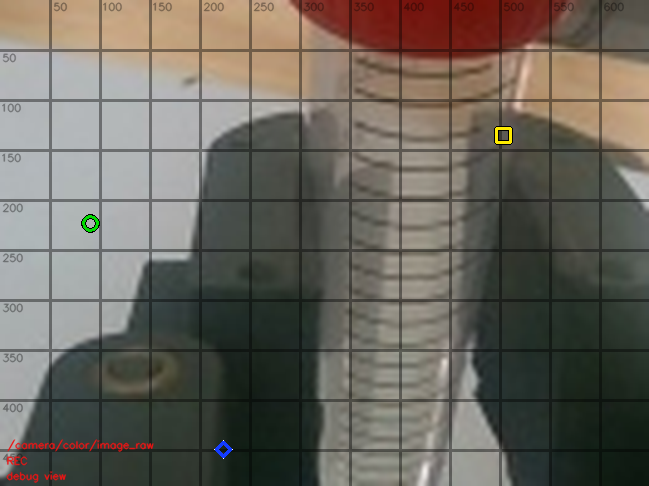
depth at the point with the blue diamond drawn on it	0.07m
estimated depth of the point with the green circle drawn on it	0.35m
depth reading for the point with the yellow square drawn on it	0.08m
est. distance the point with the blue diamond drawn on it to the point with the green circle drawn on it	0.29m
